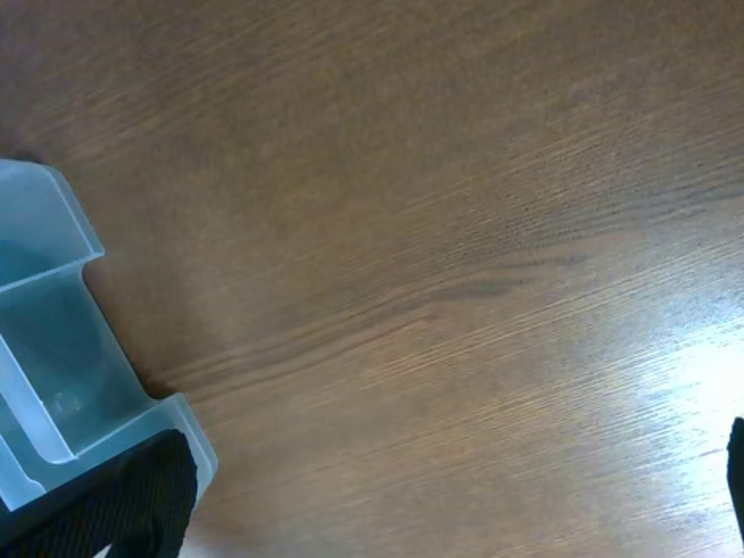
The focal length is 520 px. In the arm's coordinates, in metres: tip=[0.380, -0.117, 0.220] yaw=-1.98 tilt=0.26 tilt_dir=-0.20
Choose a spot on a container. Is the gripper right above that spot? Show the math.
Container: pixel (50, 407)
Spot straight below the gripper: (461, 262)
Error right in the picture: about -0.207 m
Error up in the picture: about -0.065 m
Picture right, in the arm's axes = (cos(yaw), sin(yaw)) = (cos(-1.98), sin(-1.98)) = (-0.398, -0.917)
Picture up, in the arm's axes = (-sin(yaw), cos(yaw)) = (0.917, -0.398)
Move = error right * picture right + error up * picture up = -0.207 * (-0.398, -0.917) + (-0.065) * (0.917, -0.398) = (0.023, 0.216) m
Target = tip + move = (0.380, -0.117) + (0.023, 0.216) = (0.403, 0.099) m
Distance to move = sqrt(0.023^2 + 0.216^2) = 0.217 m
Lined up (within 0.02 m)? 0.217 >= 0.02, so no
